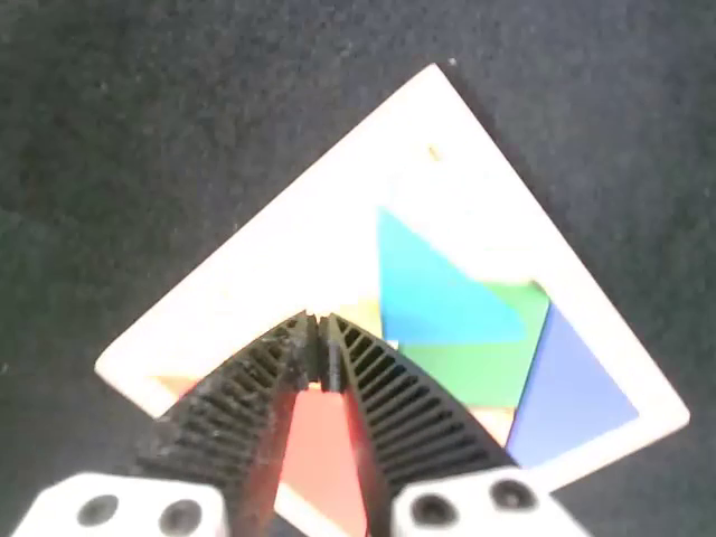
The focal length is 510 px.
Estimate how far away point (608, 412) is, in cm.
15.7
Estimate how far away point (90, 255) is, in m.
0.139
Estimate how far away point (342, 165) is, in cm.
12.6
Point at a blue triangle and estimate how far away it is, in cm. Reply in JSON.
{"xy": [433, 304], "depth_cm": 14.2}
